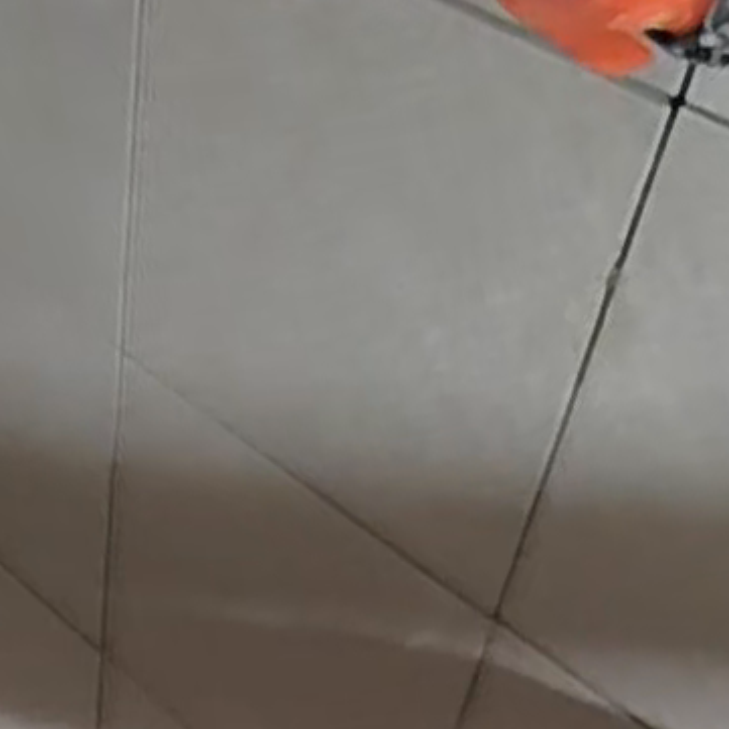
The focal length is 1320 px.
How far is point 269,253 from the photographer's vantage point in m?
0.36

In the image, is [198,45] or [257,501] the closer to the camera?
[198,45]

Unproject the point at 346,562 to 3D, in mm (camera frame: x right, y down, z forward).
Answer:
(-5, 57, 380)

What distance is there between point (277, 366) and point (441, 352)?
0.206ft

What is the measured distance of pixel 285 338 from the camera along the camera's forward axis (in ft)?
1.21

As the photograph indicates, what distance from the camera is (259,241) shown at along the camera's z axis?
36.5 centimetres

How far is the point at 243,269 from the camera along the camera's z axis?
1.224 ft

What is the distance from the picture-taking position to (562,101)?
0.27 m

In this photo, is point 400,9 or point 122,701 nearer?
point 400,9

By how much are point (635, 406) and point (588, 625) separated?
65 millimetres

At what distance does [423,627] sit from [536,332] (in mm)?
108

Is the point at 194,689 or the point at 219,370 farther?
the point at 194,689

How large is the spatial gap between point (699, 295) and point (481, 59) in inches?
2.60

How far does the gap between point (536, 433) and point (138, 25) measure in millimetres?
152

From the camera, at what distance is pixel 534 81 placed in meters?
0.28

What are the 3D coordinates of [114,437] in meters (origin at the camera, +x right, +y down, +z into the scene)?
(-0.083, 0.024, 0.430)

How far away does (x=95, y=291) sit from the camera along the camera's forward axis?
41.4 cm

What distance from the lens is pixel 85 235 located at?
16.10 inches

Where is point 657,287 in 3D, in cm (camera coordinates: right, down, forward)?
(5.9, -1.5, 27.7)

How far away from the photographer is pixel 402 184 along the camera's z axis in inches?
12.47

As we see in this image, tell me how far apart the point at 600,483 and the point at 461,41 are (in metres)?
0.10

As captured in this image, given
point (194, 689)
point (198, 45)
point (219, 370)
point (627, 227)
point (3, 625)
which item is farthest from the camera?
point (3, 625)

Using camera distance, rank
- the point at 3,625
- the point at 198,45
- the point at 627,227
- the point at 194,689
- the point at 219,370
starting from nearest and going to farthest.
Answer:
the point at 627,227 → the point at 198,45 → the point at 219,370 → the point at 194,689 → the point at 3,625
